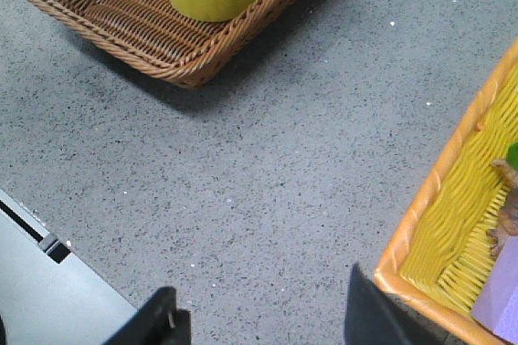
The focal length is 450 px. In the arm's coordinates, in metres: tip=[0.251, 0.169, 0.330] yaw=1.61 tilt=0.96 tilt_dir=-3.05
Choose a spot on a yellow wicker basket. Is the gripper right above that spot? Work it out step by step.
Yellow wicker basket: pixel (436, 262)
Going straight down, the gripper lands: below the image
Error right in the image: about 0.105 m
Error up in the image: about 0.094 m
Image right, in the arm's axes = (cos(yaw), sin(yaw)) = (cos(1.61), sin(1.61)) = (-0.039, 0.999)
Image up, in the arm's axes = (-sin(yaw), cos(yaw)) = (-0.999, -0.039)
Move = error right * image right + error up * image up = 0.105 * (-0.039, 0.999) + 0.094 * (-0.999, -0.039) = (-0.098, 0.101) m
Target = tip + move = (0.251, 0.169) + (-0.098, 0.101) = (0.153, 0.270) m
Distance to move = sqrt((-0.098)^2 + 0.101^2) = 0.141 m
Lined up (within 0.02 m)? 0.141 >= 0.02, so no
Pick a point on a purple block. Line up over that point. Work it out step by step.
Purple block: pixel (512, 303)
Going straight down, the gripper lands: below the image
Error right in the image: about 0.125 m
Error up in the image: about 0.049 m
Image right, in the arm's axes = (cos(yaw), sin(yaw)) = (cos(1.61), sin(1.61)) = (-0.039, 0.999)
Image up, in the arm's axes = (-sin(yaw), cos(yaw)) = (-0.999, -0.039)
Move = error right * image right + error up * image up = 0.125 * (-0.039, 0.999) + 0.049 * (-0.999, -0.039) = (-0.054, 0.123) m
Target = tip + move = (0.251, 0.169) + (-0.054, 0.123) = (0.197, 0.292) m
Distance to move = sqrt((-0.054)^2 + 0.123^2) = 0.134 m
Already lined up (within 0.02 m)? 0.134 >= 0.02, so no
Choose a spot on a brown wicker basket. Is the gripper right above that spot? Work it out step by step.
Brown wicker basket: pixel (129, 20)
Going straight down, the gripper lands: below the image
Error right in the image: about -0.152 m
Error up in the image: about 0.388 m
Image right, in the arm's axes = (cos(yaw), sin(yaw)) = (cos(1.61), sin(1.61)) = (-0.039, 0.999)
Image up, in the arm's axes = (-sin(yaw), cos(yaw)) = (-0.999, -0.039)
Move = error right * image right + error up * image up = -0.152 * (-0.039, 0.999) + 0.388 * (-0.999, -0.039) = (-0.382, -0.167) m
Target = tip + move = (0.251, 0.169) + (-0.382, -0.167) = (-0.131, 0.002) m
Distance to move = sqrt((-0.382)^2 + (-0.167)^2) = 0.417 m
Lined up (within 0.02 m)? 0.417 >= 0.02, so no
